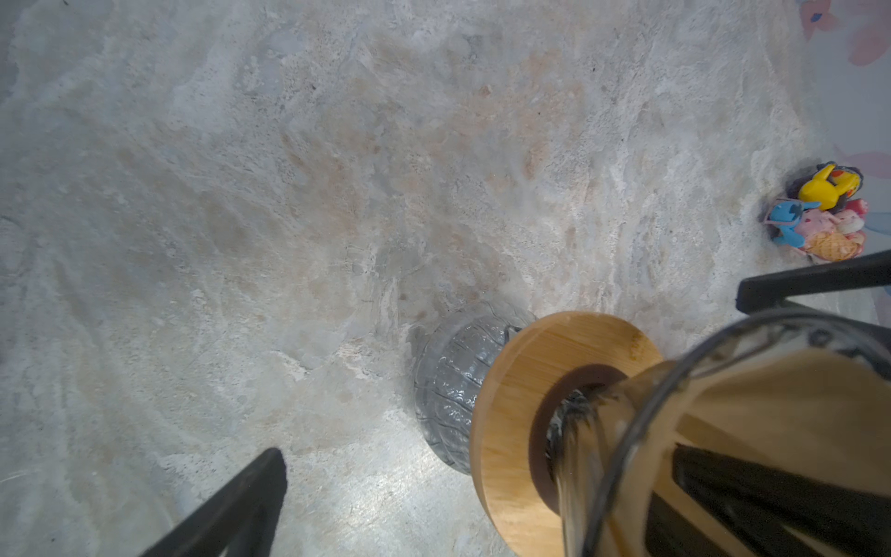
Estimate how much forward motion is left before the fingertips draw even with the wooden collar @ [520, 385]. (in centimetres) Use a full sentence.
The along-axis distance from the fingertips to the wooden collar @ [520, 385] works out to 2.9 centimeters.
In which lateral direction, left or right, does the wooden collar @ [520, 385] sit relative to the gripper? Use a full sentence.
The lateral correction needed for the wooden collar @ [520, 385] is to the right.
